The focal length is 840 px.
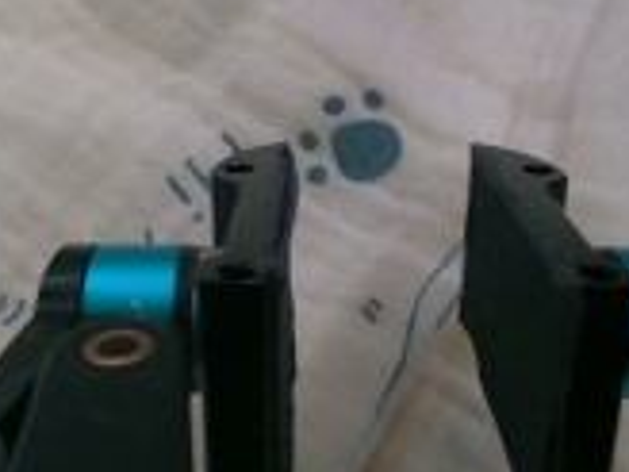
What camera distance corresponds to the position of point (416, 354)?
11.6cm

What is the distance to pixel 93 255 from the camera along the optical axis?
0.08 meters

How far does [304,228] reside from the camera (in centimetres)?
12.0

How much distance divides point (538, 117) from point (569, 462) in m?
0.08

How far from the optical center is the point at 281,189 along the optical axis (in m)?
0.09

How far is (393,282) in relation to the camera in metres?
0.11

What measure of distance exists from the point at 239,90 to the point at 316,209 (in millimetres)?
26

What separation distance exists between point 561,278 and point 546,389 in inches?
0.42

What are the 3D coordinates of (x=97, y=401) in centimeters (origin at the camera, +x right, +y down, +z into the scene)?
(-1.7, 1.3, 6.5)

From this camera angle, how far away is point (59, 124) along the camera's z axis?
0.400 ft

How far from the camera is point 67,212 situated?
0.379ft

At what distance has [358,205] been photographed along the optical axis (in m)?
0.12

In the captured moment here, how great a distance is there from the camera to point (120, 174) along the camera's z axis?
119 mm

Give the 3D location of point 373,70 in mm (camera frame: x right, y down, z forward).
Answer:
(10, -28, 138)

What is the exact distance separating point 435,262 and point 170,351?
0.05 m

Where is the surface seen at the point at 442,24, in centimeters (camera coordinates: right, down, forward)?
(2.4, -3.9, 15.2)
